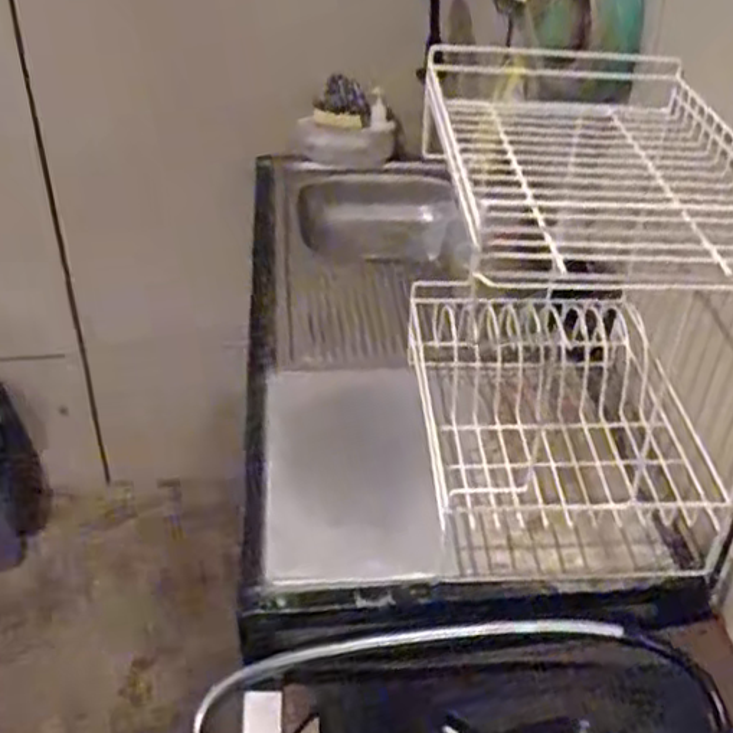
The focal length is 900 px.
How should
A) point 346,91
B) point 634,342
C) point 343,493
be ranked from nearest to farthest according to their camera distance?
point 634,342 < point 343,493 < point 346,91

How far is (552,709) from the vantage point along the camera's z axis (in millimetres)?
755

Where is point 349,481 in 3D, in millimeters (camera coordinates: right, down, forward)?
(-25, 167, 1299)

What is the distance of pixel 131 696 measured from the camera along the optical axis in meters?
1.900

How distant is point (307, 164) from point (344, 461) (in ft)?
2.814

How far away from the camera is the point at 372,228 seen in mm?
1910

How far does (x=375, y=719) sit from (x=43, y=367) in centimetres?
180.3

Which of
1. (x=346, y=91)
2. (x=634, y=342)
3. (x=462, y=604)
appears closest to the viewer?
(x=462, y=604)

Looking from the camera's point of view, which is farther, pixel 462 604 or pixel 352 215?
pixel 352 215

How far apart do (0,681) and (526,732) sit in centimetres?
161.9

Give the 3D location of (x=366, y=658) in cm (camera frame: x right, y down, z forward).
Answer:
(0.0, 30.6, 92.9)

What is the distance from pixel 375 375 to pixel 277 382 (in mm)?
136

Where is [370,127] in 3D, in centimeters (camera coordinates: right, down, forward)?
(1.0, -49.7, 189.1)

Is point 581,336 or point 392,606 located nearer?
point 392,606

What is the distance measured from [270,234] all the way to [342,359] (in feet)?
2.517

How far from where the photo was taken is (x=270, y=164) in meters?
1.919

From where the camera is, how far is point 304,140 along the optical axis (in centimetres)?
193.4

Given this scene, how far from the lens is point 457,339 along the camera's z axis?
120.6cm

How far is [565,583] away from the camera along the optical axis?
93.0 cm

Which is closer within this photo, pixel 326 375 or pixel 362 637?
pixel 362 637

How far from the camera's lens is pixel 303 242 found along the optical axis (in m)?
1.924

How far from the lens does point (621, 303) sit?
3.786ft

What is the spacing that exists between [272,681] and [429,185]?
3.833 feet
